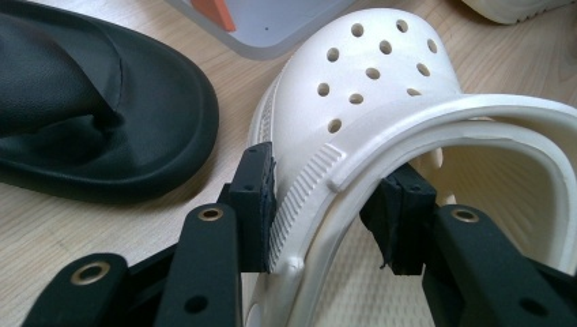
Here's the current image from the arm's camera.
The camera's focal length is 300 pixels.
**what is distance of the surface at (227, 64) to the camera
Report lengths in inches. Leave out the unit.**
8.2

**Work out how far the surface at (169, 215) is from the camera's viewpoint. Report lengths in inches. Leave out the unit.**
5.9

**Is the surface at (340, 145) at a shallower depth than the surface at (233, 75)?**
yes

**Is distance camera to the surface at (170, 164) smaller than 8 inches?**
yes

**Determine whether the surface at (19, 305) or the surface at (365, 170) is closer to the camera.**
surface at (365, 170)

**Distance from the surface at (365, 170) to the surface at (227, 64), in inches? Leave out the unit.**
6.4

